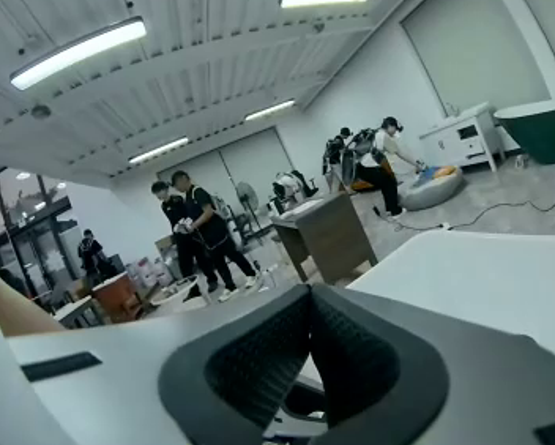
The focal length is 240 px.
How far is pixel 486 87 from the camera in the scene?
2105 mm

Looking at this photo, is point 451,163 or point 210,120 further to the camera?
point 210,120

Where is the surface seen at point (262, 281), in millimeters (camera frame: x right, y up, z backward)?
(-194, -744, -3068)

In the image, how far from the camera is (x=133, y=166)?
460.6 centimetres

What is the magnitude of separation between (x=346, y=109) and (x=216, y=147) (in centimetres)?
288.9

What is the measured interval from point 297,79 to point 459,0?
130.23 inches

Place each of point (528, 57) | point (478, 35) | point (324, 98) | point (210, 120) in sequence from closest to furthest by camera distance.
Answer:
point (528, 57)
point (478, 35)
point (210, 120)
point (324, 98)

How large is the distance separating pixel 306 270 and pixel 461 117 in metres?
2.729

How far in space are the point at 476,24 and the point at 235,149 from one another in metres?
4.625

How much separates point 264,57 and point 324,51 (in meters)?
1.259

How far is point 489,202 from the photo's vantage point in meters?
1.750

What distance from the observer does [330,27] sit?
8.516ft

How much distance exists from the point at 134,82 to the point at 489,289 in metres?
3.302

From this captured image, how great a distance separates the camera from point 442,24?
2.078m

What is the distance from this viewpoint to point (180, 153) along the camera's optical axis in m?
4.648

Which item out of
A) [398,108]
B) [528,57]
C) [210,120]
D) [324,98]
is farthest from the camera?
[324,98]

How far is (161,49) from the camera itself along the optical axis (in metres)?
2.106

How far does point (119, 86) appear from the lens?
2.167 meters

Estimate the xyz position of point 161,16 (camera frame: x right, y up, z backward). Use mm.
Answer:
(-1166, 1809, -1642)

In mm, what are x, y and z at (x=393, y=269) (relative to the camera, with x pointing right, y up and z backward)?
(455, -200, -899)

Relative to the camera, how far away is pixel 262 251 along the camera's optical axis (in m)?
4.397

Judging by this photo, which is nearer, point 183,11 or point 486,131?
point 183,11

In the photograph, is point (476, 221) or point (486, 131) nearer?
point (476, 221)
